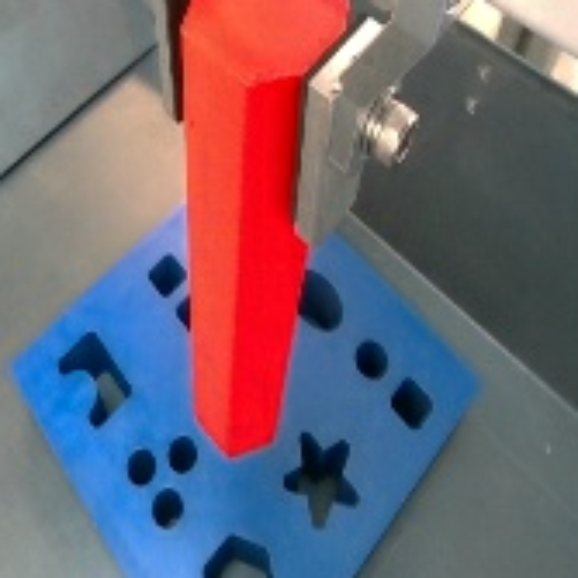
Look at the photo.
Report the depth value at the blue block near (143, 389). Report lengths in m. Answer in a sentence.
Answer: Its depth is about 0.359 m.
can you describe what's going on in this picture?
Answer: a gripper is holding a long red prism upright over a blue board with variously shaped holes, on a grey surface.
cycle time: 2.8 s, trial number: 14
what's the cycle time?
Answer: 2.8 s
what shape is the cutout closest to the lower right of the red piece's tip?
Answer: it's shaped like a five-pointed star.
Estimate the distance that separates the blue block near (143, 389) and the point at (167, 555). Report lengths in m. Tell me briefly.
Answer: Around 0.084 m, point to point.
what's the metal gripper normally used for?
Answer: grasping and holding objects
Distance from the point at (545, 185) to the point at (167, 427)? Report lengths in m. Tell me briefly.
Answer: Looks like 0.274 m.
